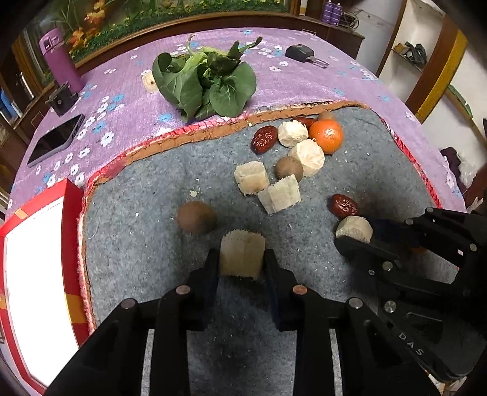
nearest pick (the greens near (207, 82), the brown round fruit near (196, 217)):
brown round fruit
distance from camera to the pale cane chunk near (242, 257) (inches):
4
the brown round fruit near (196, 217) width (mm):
28
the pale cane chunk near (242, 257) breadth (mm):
26
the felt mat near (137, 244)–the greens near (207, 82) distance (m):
0.18
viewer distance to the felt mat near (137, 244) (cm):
13
